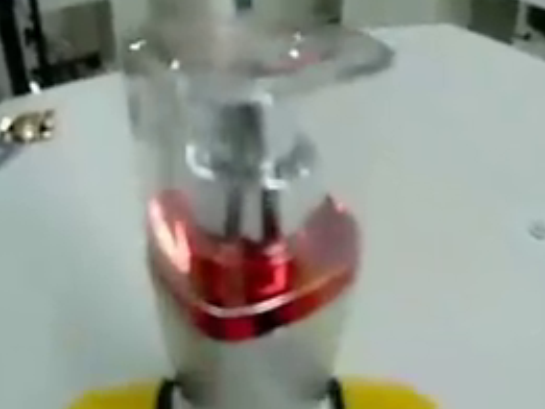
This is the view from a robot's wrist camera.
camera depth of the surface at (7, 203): 29 cm
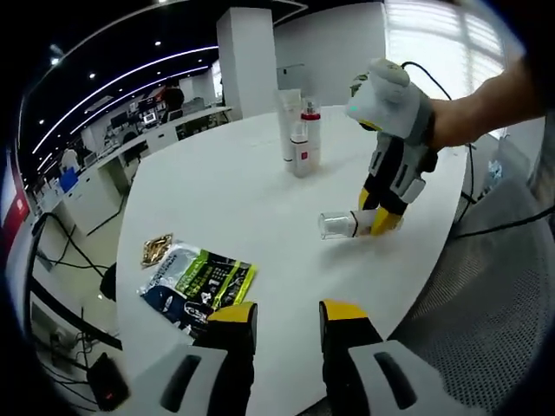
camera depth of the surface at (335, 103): 243 cm
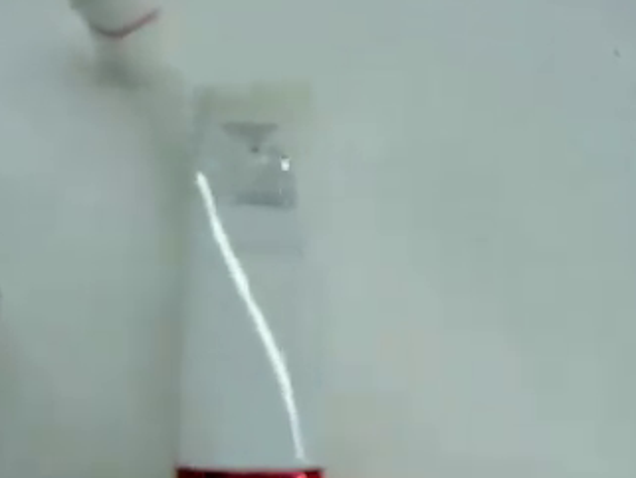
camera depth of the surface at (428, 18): 22 cm
